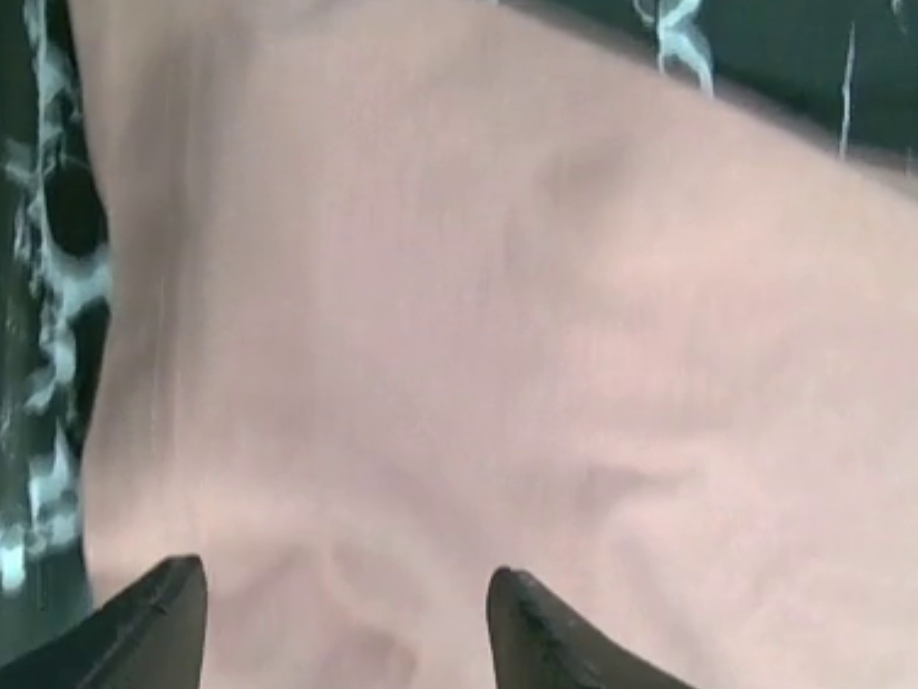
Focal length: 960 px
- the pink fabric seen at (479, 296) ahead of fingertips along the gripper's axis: 10.1 cm.
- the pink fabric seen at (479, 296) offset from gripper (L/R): Right: 3.1 cm.
